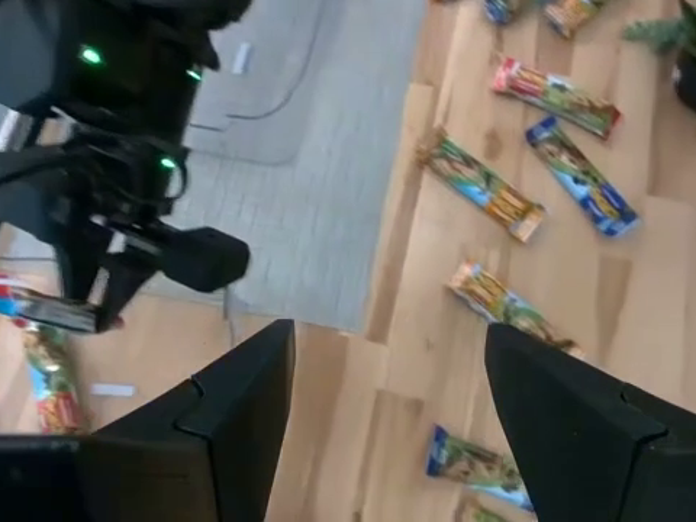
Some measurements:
- Camera-to-point (667,390) range? [cm]
- 42.0 cm
- Camera-to-point (574,345) range? [cm]
- 42.9 cm
- Camera-to-point (650,58) range? [cm]
- 51.3 cm
- Camera-to-point (573,36) range? [cm]
- 52.2 cm
- Camera-to-point (544,210) range? [cm]
- 45.9 cm
